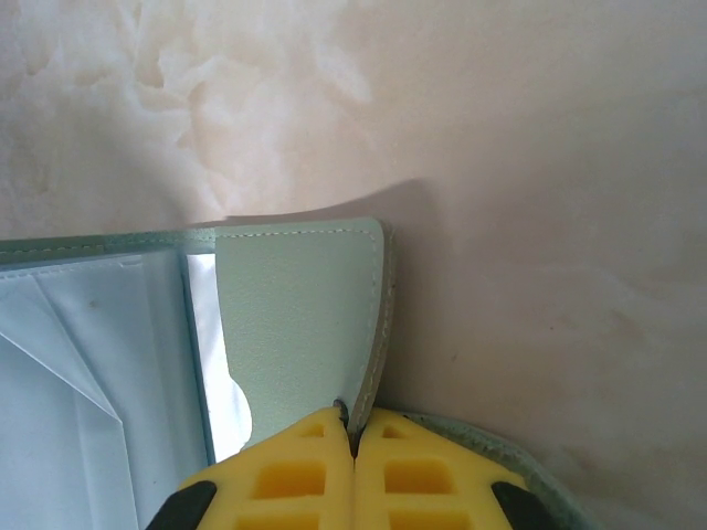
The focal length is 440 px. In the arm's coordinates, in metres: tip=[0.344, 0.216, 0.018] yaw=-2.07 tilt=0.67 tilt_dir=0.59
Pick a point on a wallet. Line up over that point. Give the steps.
Wallet: pixel (160, 352)
Where the gripper would land: (375, 419)
Offset right in the picture ≈ -0.069 m
Offset up in the picture ≈ 0.005 m
Picture right, in the arm's axes = (cos(yaw), sin(yaw)) = (cos(-2.07), sin(-2.07)) = (-0.479, -0.878)
Picture up, in the arm's axes = (-sin(yaw), cos(yaw)) = (0.878, -0.479)
Move = offset right × picture right + offset up × picture up = -0.069 × (-0.479, -0.878) + 0.005 × (0.878, -0.479) = (0.037, 0.058) m
Target = tip + move = (0.344, 0.216) + (0.037, 0.058) = (0.381, 0.274) m
Length of the move = √(0.037² + 0.058²) = 0.069 m
Lined up before the move (within 0.02 m)? 0.069 ≥ 0.02, so no
